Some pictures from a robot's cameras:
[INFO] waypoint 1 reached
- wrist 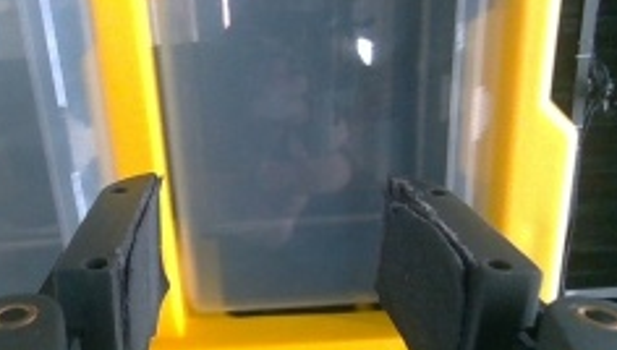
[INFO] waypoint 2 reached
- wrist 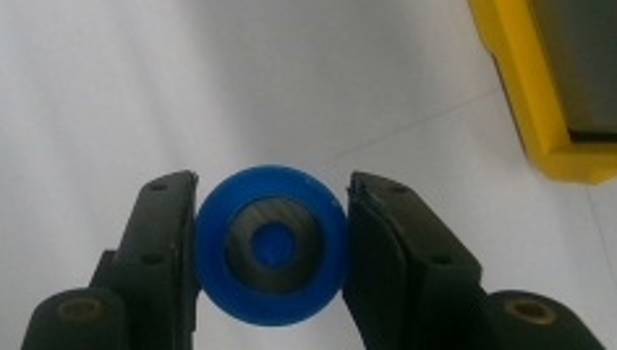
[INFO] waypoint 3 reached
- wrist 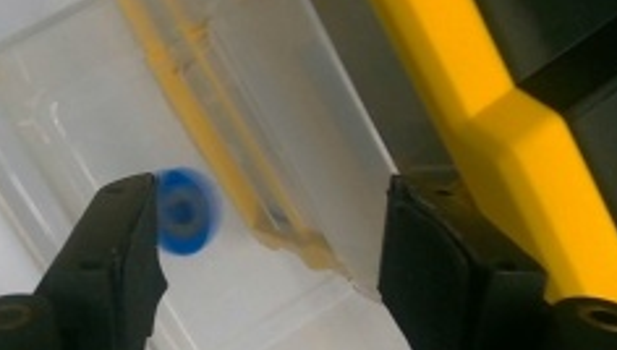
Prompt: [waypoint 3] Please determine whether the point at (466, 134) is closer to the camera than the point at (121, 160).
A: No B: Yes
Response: B

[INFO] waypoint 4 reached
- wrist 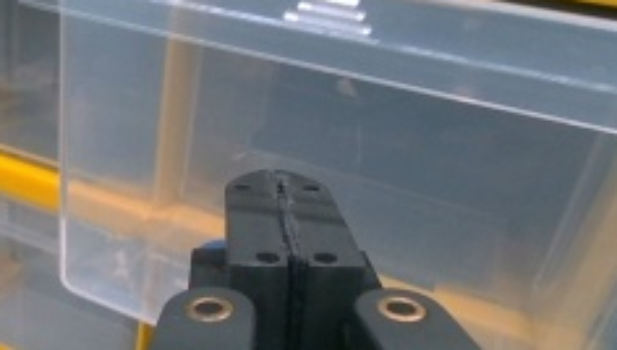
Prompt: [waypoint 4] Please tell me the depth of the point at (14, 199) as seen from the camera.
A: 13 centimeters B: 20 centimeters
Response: B

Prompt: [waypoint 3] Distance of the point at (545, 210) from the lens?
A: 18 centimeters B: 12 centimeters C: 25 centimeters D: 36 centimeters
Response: B

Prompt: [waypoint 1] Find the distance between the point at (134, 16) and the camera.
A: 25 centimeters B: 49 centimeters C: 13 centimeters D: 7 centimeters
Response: C

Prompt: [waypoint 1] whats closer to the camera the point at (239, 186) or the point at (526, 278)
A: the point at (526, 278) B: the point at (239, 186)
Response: A

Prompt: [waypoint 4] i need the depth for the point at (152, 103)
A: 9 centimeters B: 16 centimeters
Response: B

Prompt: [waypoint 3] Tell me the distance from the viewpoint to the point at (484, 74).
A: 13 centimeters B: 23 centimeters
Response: A

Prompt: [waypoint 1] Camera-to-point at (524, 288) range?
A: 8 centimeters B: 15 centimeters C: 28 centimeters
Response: A

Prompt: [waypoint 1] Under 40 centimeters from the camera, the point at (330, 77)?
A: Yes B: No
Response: A

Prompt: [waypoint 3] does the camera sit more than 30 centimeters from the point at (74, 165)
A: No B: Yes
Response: B

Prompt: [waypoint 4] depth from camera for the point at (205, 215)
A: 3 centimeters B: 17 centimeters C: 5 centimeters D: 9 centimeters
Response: B

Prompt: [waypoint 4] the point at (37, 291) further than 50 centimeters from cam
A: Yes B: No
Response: B

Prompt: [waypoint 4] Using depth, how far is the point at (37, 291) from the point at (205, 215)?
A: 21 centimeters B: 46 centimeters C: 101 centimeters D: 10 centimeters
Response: D

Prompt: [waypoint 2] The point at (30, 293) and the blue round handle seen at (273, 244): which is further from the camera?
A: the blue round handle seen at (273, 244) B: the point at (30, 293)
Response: B

